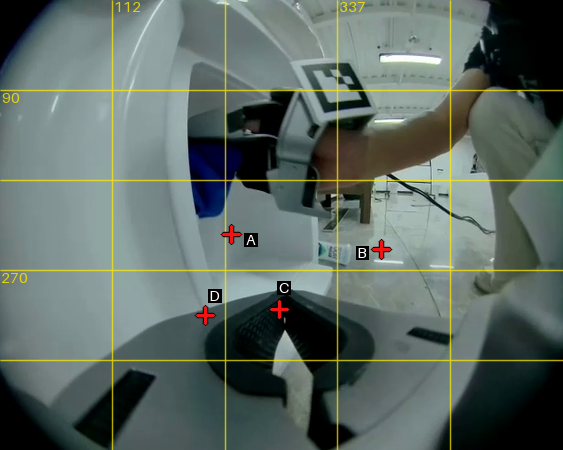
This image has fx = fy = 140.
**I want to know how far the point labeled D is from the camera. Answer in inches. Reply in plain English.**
As far as I can tell, the point labeled D is 2.0 inches from the camera.

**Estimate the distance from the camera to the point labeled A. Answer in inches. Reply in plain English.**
Relative to the camera, the point labeled A sits at a depth of 12.7 inches.

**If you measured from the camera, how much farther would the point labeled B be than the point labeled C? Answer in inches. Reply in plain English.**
The offset in depth of the point labeled B relative to the point labeled C is 15.7 inches.

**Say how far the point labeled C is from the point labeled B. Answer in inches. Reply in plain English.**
The segment joining the point labeled C and the point labeled B has a length of 22.2 inches.

